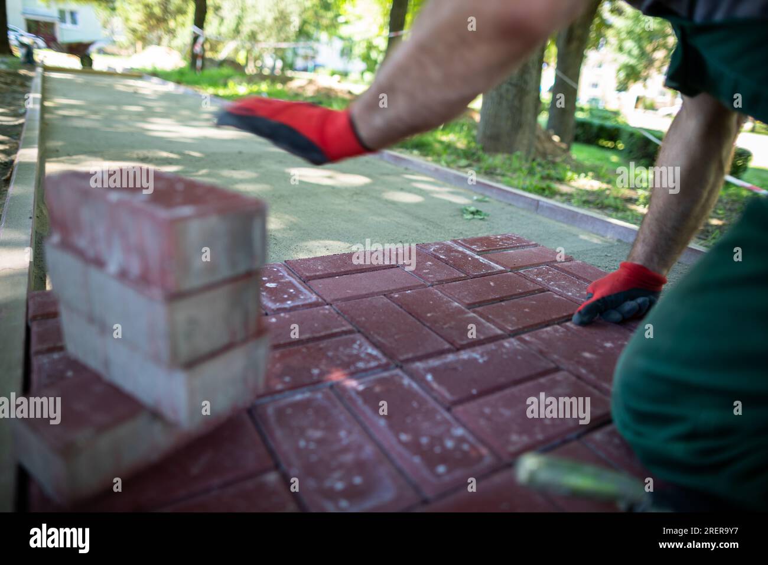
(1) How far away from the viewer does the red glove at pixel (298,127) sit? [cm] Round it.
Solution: 80
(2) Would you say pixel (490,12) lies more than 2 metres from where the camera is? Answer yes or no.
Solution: No
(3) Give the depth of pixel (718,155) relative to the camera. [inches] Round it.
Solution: 41
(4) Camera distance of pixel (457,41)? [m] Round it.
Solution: 0.69
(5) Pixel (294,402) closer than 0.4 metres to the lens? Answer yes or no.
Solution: No
